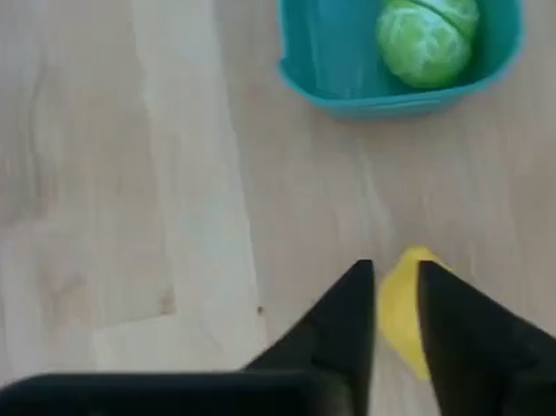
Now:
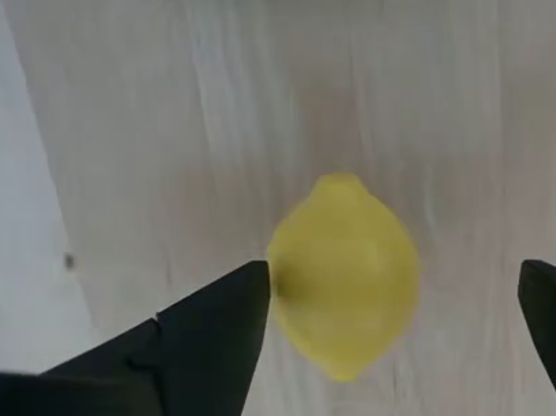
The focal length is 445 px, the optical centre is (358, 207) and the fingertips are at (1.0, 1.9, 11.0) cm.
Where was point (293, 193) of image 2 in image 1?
[390, 263]
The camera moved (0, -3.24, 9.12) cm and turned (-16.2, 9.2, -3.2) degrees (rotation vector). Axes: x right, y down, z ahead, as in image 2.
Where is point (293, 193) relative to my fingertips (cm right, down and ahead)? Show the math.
Match in image 1: (390, 263)
Lens distortion: small
Without the rotation = (390, 263) rotated by (16.2, -9.2, 3.2) degrees = (318, 136)
Parallax in y = 136 - 193 = -57 px
Pixels from centre = 136 - 207 = -71 px
Depth = (focal length × move down - pixels from centre × move ahead) / parallax = (445 × (-3.24) - (-71) × 9.12) / (-57) = (-1441.8 - (-647.52)) / (-57) = -794.28 / (-57) = 13.9 cm
Right of the camera = (x - centre x) × depth / focal length = (293 - 358) × 13.9 / 445 = -2.0 cm
Down from the camera = (y - centre y) × depth / focal length = (193 - 207) × 13.9 / 445 = -0.4 cm
Offset = (right, down, depth) - fingertips = (-2.0, -0.4, 13.9) - (1.0, 1.9, 11.0) = (-3.0, -2.3, 2.9) cm
If I closed now, would that point be between the fingertips? no
